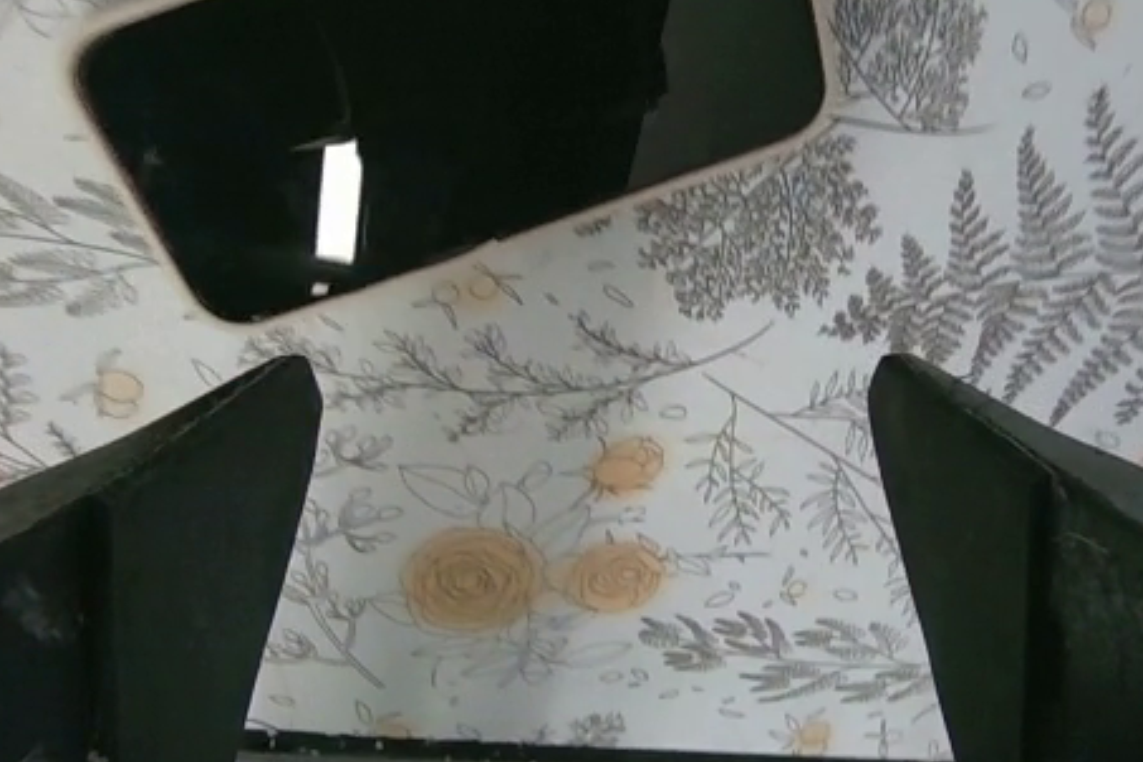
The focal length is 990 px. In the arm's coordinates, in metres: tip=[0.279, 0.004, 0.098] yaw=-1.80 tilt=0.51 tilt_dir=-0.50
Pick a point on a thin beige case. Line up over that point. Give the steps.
Thin beige case: at (457, 66)
Going straight down, the gripper lands at: (539, 218)
Error right in the image ≈ -0.015 m
Error up in the image ≈ 0.034 m
Image right, in the arm's axes = (cos(yaw), sin(yaw)) = (cos(-1.80), sin(-1.80)) = (-0.227, -0.974)
Image up, in the arm's axes = (-sin(yaw), cos(yaw)) = (0.974, -0.227)
Move = error right × image right + error up × image up = -0.015 × (-0.227, -0.974) + 0.034 × (0.974, -0.227) = (0.037, 0.007) m
Target = tip + move = (0.279, 0.004) + (0.037, 0.007) = (0.316, 0.011) m
Distance to move = √(0.037² + 0.007²) = 0.038 m
Already lined up (within 0.02 m)? 0.038 ≥ 0.02, so no
